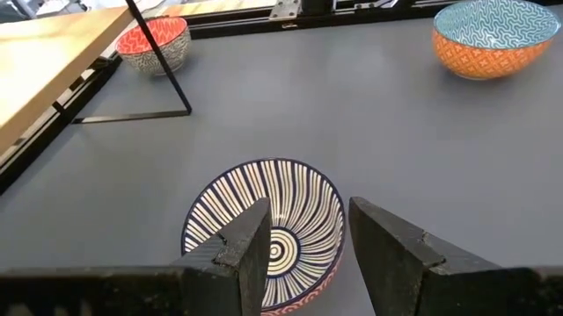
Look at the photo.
- the spot at pixel (98, 200) camera range: 34.3 cm
- deeper object, the spot at pixel (260, 173) vs the spot at pixel (376, 39): the spot at pixel (376, 39)
- range to the spot at pixel (290, 114): 37.8 cm
